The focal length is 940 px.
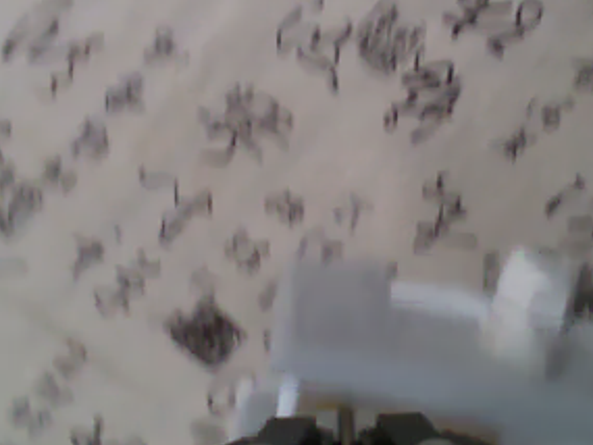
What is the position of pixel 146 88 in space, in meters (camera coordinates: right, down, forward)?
(-0.070, -0.063, 0.446)

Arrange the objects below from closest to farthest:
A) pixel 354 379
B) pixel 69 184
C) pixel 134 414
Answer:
1. pixel 354 379
2. pixel 69 184
3. pixel 134 414

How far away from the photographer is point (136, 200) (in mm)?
464

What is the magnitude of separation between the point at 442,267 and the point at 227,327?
0.369ft

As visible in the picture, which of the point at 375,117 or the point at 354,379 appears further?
the point at 375,117

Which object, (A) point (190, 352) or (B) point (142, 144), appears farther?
(A) point (190, 352)

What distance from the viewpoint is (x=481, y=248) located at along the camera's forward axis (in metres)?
0.46

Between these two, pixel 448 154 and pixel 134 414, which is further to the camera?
pixel 134 414

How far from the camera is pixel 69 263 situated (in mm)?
475

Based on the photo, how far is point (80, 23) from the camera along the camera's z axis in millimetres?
438

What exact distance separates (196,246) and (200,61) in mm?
92

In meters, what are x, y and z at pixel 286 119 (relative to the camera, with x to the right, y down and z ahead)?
(-0.005, -0.049, 0.448)

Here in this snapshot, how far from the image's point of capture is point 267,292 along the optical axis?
1.560ft

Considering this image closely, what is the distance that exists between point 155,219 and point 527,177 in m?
0.18

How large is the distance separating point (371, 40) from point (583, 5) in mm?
100

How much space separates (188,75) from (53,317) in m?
0.14

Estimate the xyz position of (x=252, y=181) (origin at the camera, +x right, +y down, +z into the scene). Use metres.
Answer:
(-0.021, -0.020, 0.459)

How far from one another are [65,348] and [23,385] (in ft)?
0.10

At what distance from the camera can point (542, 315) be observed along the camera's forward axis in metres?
0.30

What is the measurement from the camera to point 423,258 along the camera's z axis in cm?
46.5

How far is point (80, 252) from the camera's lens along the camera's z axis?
0.47 m

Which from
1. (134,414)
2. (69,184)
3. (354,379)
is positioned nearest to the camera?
(354,379)

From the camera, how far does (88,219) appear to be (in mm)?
468
